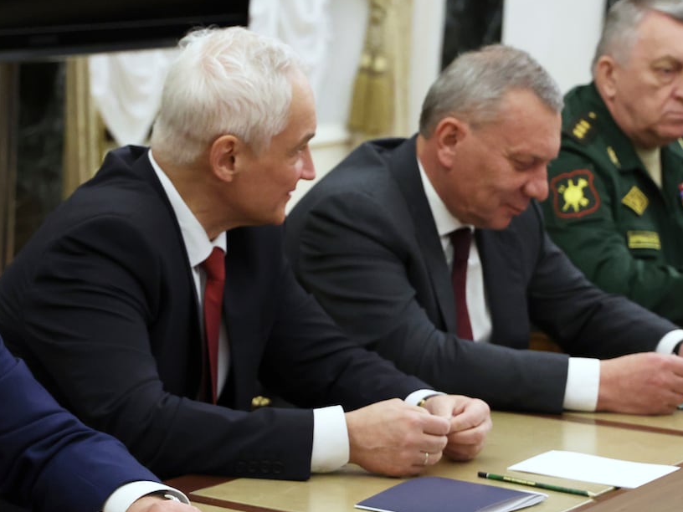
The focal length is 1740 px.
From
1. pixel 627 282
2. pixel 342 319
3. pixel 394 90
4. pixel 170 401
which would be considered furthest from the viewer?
pixel 394 90

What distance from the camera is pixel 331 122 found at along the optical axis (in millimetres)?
7386

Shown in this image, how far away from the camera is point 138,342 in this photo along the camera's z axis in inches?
113

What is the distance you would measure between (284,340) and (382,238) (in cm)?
40

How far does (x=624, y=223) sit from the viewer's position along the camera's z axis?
14.9 ft

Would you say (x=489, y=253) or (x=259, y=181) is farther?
(x=489, y=253)

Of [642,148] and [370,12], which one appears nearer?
[642,148]

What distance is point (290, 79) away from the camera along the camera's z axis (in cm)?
305

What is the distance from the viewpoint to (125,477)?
238cm

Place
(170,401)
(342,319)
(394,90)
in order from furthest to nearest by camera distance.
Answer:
1. (394,90)
2. (342,319)
3. (170,401)

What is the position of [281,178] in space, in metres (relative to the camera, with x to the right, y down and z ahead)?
(-0.10, -0.13, 3.04)

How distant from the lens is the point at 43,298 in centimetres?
288

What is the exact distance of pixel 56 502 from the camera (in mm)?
2418

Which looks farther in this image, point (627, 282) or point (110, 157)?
point (627, 282)

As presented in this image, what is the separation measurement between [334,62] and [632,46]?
2.88 meters

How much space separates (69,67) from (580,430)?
9.25 ft

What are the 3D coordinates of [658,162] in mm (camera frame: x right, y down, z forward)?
(855, -251, 4792)

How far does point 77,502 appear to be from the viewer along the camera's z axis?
2391mm

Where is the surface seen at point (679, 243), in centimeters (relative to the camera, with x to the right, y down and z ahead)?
(91, -3, 479)

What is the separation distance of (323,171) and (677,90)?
2.87 m

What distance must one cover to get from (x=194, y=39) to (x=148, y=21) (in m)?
2.01

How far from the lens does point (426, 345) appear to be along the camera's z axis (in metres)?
3.44

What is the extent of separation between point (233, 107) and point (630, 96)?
1862 mm
